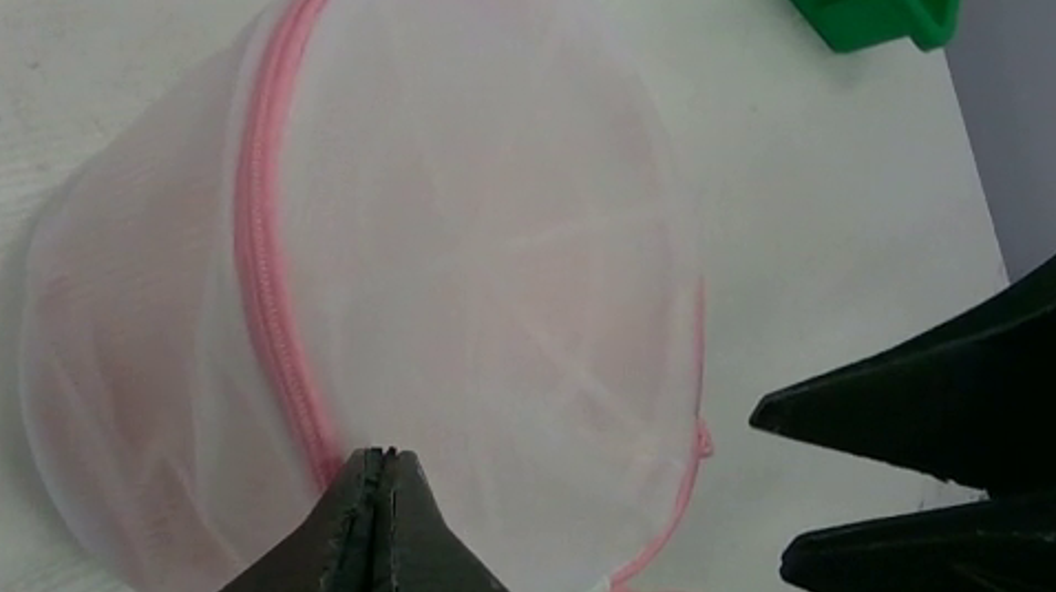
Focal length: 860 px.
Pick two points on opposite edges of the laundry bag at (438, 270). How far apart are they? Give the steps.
Actual size ~ 19.6 cm
Edge pixels: (28, 266), (699, 273)
Apparent size = sqrt((699 - 28)**2 + (273 - 266)**2) = 671 px
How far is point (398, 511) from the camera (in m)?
0.109
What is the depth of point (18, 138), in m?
0.261
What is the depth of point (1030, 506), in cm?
19.6
